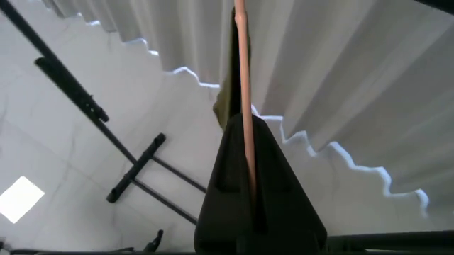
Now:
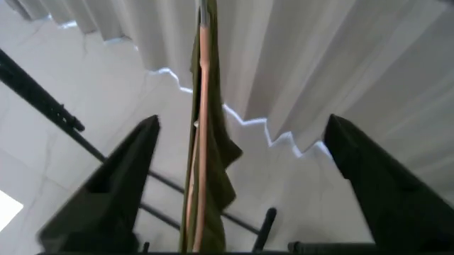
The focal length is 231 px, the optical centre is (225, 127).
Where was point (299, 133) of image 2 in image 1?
[313, 133]
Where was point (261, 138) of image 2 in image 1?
[276, 134]
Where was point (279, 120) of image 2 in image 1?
[294, 119]
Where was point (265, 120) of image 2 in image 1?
[281, 118]
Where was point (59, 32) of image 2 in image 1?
[87, 29]
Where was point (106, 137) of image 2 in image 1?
[126, 129]
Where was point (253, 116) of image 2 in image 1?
[270, 113]
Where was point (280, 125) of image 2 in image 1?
[294, 123]
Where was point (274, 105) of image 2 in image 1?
[290, 104]
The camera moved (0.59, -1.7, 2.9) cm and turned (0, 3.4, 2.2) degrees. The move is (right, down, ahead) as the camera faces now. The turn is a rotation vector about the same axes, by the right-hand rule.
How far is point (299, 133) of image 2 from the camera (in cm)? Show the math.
Match in image 1: (313, 133)
Lens distortion: small
With the camera's turn undone = (313, 133) rotated by (0, -3.4, -2.2) degrees = (298, 130)
Disparity in y = 130 − 133 = -3 px, too small to triangulate
Depth by eye ≈ 117.5 cm
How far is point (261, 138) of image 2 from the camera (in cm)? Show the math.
Match in image 1: (276, 134)
Lens distortion: small
With the camera's turn undone = (276, 134) rotated by (0, -3.4, -2.2) degrees = (262, 132)
Disparity in y = 132 − 138 = -6 px, too small to triangulate
Depth by eye ≈ 125.0 cm
